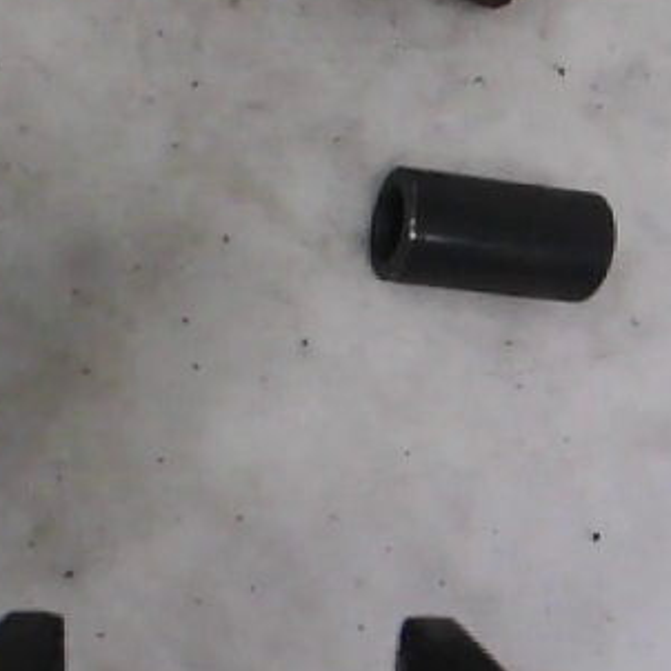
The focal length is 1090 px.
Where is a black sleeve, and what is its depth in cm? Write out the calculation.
Position in the image: (494, 234)
Endpoints: (371, 221), (613, 251)
Apparent size = √((613 - 371)² + (251 - 221)²) = 244 px
Real size ≈ 3.7 cm
Depth = focal length × real size / apparent size = 1090 × 3.7 / 244 = 16.5 cm
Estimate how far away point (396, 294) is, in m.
0.18
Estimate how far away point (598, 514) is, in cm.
18.0
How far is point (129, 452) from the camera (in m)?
0.17
